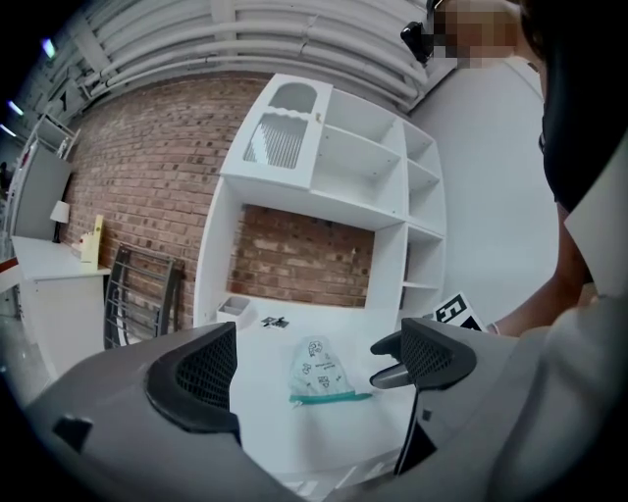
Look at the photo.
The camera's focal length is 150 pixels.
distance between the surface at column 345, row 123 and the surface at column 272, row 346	45 inches.
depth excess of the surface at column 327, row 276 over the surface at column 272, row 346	15 inches.
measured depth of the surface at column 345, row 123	28 inches.
